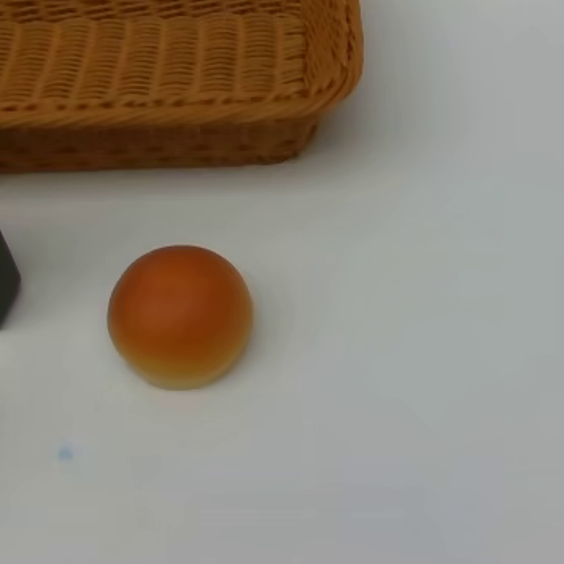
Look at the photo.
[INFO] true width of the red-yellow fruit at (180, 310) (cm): 6.4
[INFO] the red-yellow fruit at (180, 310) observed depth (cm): 41.9
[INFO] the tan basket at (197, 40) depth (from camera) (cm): 62.5
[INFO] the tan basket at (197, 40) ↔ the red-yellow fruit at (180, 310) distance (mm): 261
